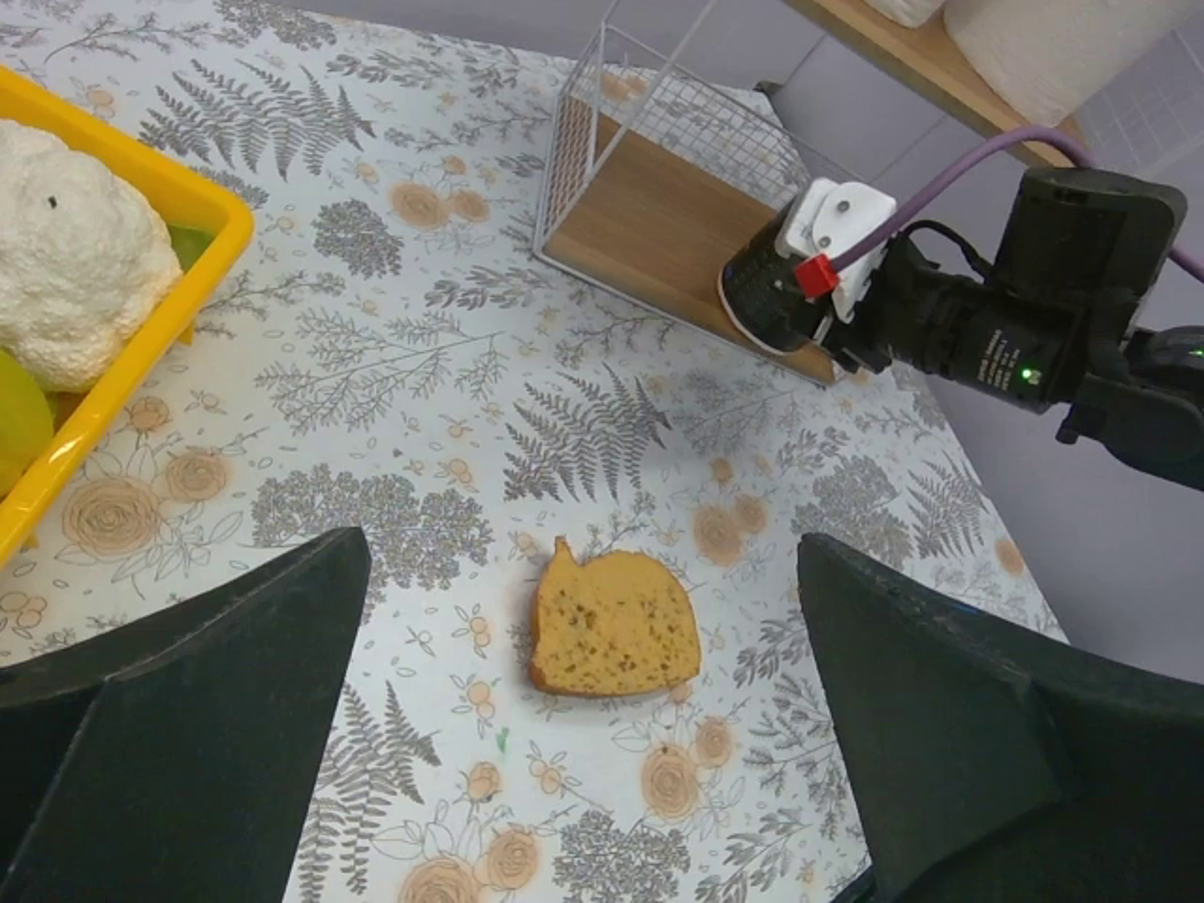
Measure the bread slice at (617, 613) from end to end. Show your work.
Real size: about 8.3 cm
Edge pixels: (614, 694), (620, 551)
Size in pixels = sqrt((620 - 614)^2 + (694 - 551)^2) = 143 px
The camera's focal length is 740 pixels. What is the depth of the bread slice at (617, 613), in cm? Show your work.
Depth = focal length * real size / size in pixels = 740 * 8.3 / 143 = 43.0 cm
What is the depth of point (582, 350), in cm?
53.5
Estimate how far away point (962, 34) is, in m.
0.45
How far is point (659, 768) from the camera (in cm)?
42.7
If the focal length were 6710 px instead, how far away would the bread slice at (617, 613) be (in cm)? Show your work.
Depth = focal length * real size / size in pixels = 6710 * 8.3 / 143 = 389.5 cm
